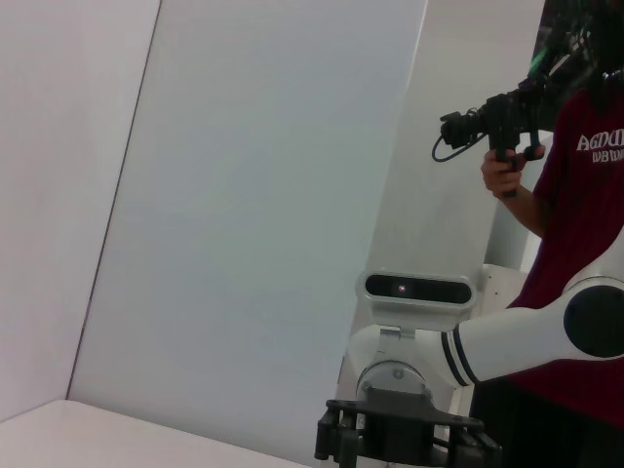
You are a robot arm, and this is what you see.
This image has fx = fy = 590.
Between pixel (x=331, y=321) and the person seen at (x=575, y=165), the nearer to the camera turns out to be pixel (x=331, y=321).
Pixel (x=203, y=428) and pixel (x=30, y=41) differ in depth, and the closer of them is pixel (x=30, y=41).
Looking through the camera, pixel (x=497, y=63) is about 1.946 m away.
